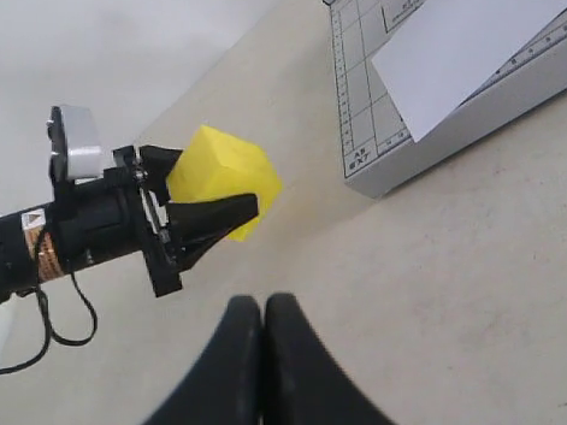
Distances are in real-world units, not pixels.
range the spot at [372, 234] to the spot at [139, 267]: 39 centimetres
shallower of the spot at [55, 409] and the spot at [106, 178]: the spot at [106, 178]
direct distance the spot at [207, 202]–the spot at [41, 246]: 12 centimetres
estimated depth of the spot at [207, 202]: 43 centimetres
